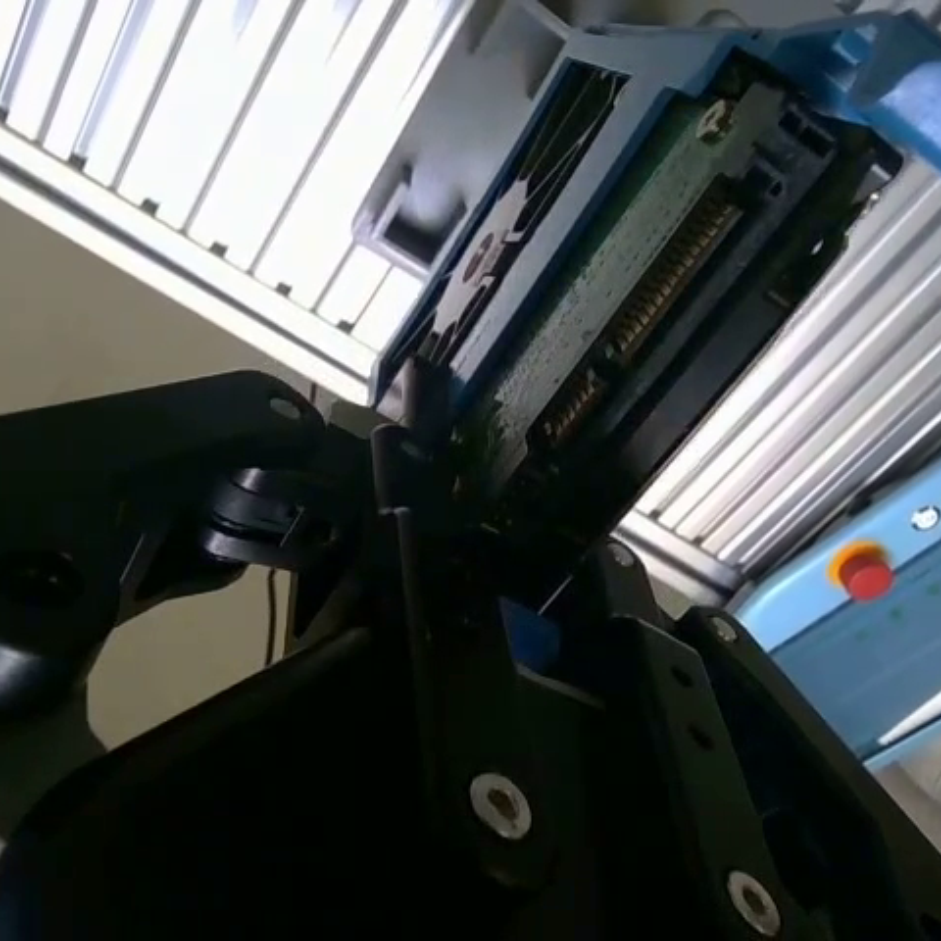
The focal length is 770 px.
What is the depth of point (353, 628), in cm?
8.8
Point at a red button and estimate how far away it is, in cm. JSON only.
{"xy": [865, 573], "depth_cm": 47.3}
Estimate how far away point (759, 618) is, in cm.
51.6
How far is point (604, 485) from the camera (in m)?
0.11
